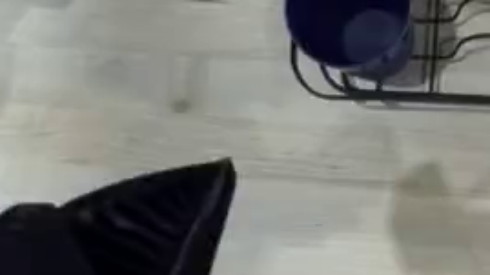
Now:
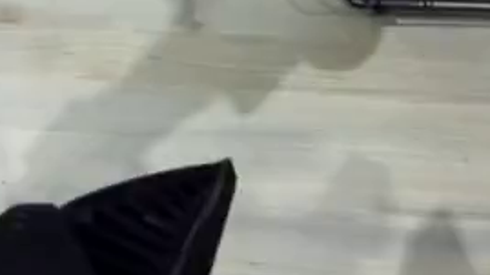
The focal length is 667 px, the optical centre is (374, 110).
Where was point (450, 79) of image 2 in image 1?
[457, 171]
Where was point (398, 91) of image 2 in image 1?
[400, 184]
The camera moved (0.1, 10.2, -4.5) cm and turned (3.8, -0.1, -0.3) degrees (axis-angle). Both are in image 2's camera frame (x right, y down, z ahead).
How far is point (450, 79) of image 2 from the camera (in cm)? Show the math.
In image 1: (457, 171)
Lens distortion: small
Without the rotation = (457, 171) rotated by (-3.8, 0.1, 0.3) degrees = (458, 216)
Shift in y = 216 - 79 = 137 px
Pixels from centre = 216 - 110 = 106 px
Depth = (focal length * move down - pixels from centre * move ahead) / shift = (667 * 10.2 - 106 * (-4.5)) / 137 = (6803.4 - (-477)) / 137 = 7280.4 / 137 = 53.1 cm
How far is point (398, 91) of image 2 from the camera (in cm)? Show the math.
In image 1: (400, 184)
Lens distortion: small
Without the rotation = (400, 184) rotated by (-3.8, 0.1, 0.3) degrees = (401, 229)
Shift in y = 229 - 91 = 138 px
Pixels from centre = 229 - 110 = 119 px
Depth = (focal length * move down - pixels from centre * move ahead) / shift = (667 * 10.2 - 119 * (-4.5)) / 138 = (6803.4 - (-535.5)) / 138 = 7338.9 / 138 = 53.2 cm
